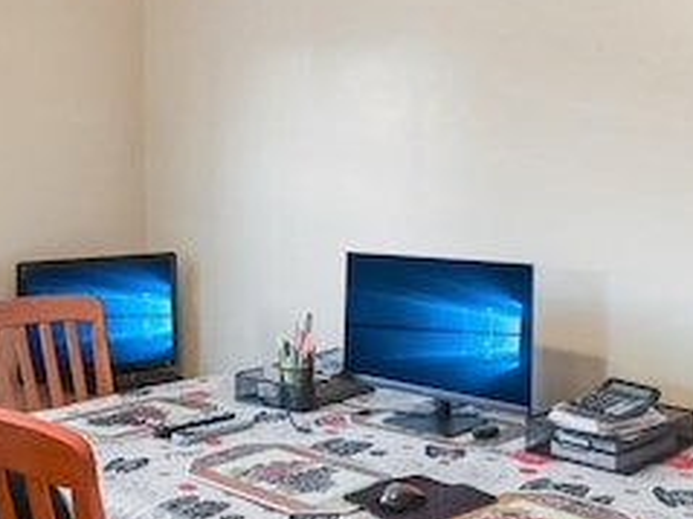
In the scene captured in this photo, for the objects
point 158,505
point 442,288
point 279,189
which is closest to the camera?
point 158,505

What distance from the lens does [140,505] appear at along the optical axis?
5.32 feet

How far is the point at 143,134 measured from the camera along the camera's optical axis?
3316mm

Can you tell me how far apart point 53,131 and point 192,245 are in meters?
0.61

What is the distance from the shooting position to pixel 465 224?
8.05 ft

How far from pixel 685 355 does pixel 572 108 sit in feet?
2.07

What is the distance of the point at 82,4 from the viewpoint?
3.09 metres

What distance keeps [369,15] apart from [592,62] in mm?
716

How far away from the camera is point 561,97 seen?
225 centimetres

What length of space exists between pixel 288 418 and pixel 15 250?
128 centimetres

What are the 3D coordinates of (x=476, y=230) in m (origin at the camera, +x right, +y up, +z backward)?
(0.34, 0.08, -2.43)

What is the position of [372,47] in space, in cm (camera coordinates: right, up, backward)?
(7, 62, -262)

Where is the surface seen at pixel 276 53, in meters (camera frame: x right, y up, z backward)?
(-0.22, 0.66, -2.87)

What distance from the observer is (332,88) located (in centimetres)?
273

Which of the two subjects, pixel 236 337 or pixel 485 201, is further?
pixel 236 337

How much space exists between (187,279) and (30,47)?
95 cm

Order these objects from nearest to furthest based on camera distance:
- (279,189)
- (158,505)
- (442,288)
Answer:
(158,505) → (442,288) → (279,189)

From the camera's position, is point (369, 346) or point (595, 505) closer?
point (595, 505)

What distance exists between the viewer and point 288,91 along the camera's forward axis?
9.36ft

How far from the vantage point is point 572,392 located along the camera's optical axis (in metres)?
2.27

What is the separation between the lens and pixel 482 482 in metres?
1.74

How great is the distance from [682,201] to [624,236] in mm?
157
